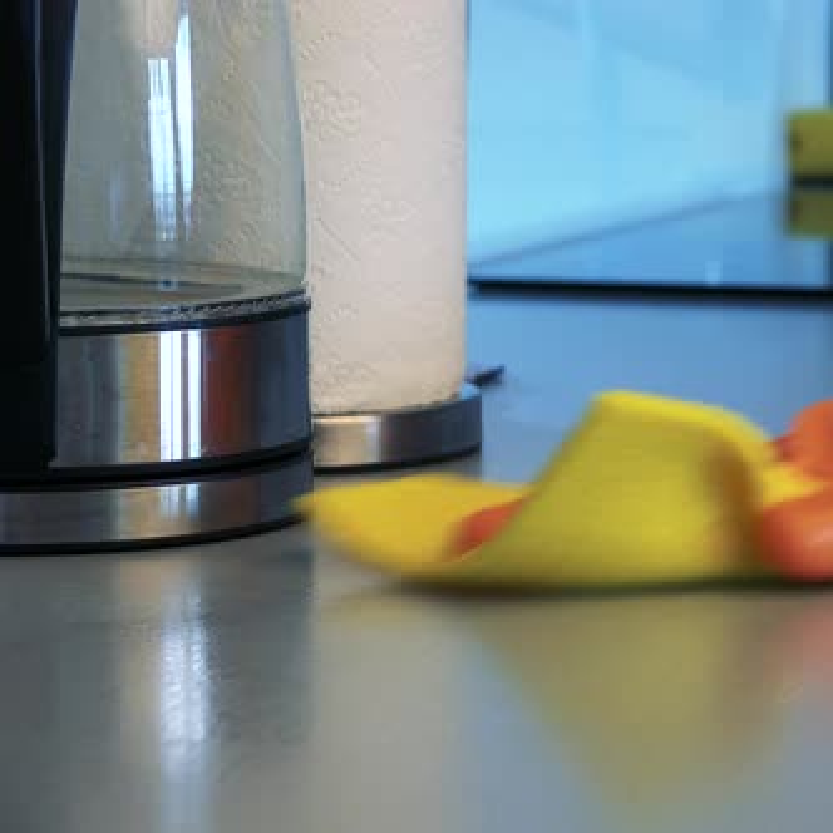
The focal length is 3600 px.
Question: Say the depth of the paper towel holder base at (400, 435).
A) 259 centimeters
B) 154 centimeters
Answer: B

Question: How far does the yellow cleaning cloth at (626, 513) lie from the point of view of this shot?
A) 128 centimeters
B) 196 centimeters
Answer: A

